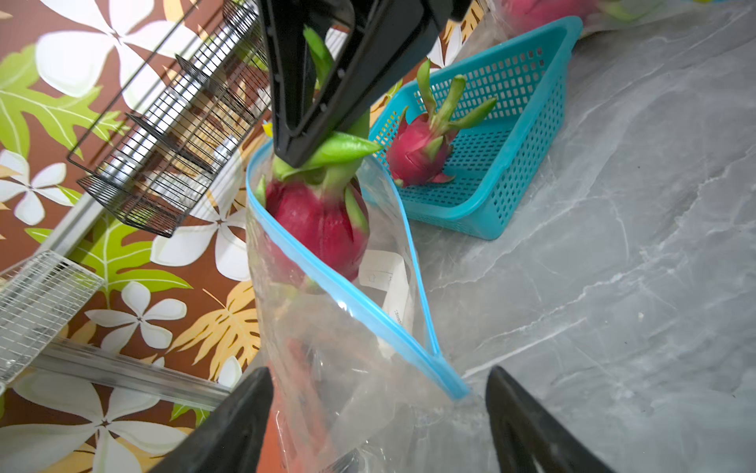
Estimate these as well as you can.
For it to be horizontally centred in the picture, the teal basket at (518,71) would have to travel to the left.
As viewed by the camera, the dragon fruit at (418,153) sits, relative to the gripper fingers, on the right.
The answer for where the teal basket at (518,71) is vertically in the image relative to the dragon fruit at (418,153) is up.
